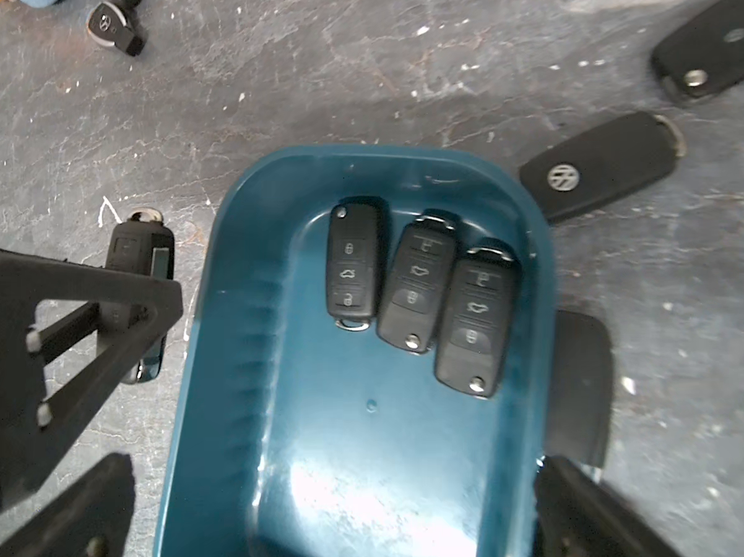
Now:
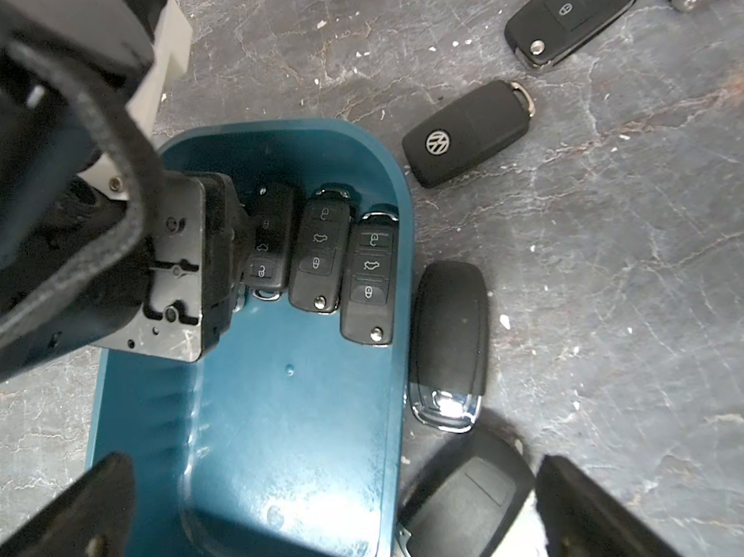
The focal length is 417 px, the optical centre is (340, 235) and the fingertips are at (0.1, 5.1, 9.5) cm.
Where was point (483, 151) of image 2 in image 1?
[617, 192]
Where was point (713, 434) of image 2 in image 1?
out of view
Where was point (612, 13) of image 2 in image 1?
out of view
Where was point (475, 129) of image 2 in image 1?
[611, 167]
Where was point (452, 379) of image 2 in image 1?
[566, 445]
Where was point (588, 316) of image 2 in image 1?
[735, 393]
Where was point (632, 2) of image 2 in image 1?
out of view
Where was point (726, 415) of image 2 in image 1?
out of view
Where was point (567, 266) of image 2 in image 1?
[711, 331]
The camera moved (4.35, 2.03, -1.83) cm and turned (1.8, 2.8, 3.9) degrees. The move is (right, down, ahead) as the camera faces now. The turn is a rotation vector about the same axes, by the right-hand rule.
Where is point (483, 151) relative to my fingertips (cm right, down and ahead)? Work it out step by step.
Same point in image 1: (617, 192)
Lens distortion: small
Without the rotation = (617, 192) rotated by (-1.8, -2.8, -3.9) degrees = (585, 189)
Shift in x = 585 − 483 = 102 px
Pixels from centre = 585 − 340 = 245 px
Depth = (focal length × move right − pixels from centre × move ahead) ÷ shift = (417 × 4.35 − 245 × (-1.83)) ÷ 102 = (1813.95 − (-448.35)) ÷ 102 = 2262.3 ÷ 102 = 22.2 cm
Right of the camera ≈ 7.6 cm
Down from the camera ≈ -4.2 cm
Offset = (right, down, depth) − fingertips = (7.6, -4.2, 22.2) − (0.1, 5.1, 9.5) = (7.5, -9.3, 12.7) cm
Between the fingers? no
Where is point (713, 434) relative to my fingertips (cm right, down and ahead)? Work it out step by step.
Same point in image 1: out of view, so can't triangulate
Depth by eye ≈ 18.0 cm
Right of the camera ≈ 16.2 cm
Down from the camera ≈ 8.0 cm
Offset = (right, down, depth) − fingertips = (16.2, 8.0, 18.0) − (0.1, 5.1, 9.5) = (16.1, 2.9, 8.5) cm
Between the fingers? no
